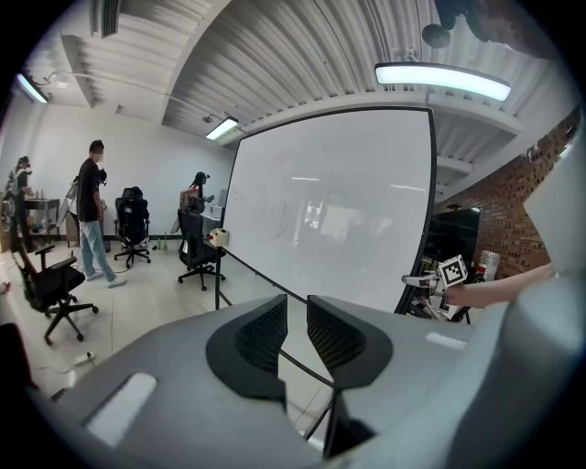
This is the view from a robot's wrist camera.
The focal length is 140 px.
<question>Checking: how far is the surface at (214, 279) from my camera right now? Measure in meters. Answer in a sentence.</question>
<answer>The depth at the surface at (214, 279) is 1.83 metres.</answer>
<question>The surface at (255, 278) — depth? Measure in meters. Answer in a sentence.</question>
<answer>Relative to the camera, the surface at (255, 278) sits at a depth of 2.17 metres.</answer>
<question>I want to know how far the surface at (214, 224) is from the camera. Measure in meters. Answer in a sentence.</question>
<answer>The range from the camera to the surface at (214, 224) is 3.26 metres.</answer>
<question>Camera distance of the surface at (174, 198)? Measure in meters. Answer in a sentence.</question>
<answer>Looking through the camera, the surface at (174, 198) is about 2.62 metres away.</answer>
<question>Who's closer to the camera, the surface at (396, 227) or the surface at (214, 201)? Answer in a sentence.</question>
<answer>Of the surface at (396, 227) and the surface at (214, 201), the one in front from the camera's view is the surface at (396, 227).</answer>
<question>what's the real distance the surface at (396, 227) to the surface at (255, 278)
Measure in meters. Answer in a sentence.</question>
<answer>From the surface at (396, 227) to the surface at (255, 278) it is 2.18 metres.</answer>
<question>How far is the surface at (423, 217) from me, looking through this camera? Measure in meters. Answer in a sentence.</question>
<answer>From the lens, the surface at (423, 217) is about 0.35 metres away.</answer>
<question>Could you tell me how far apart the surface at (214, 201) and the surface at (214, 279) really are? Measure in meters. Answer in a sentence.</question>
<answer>Measured in 3D, the distance from the surface at (214, 201) to the surface at (214, 279) is 2.47 metres.</answer>
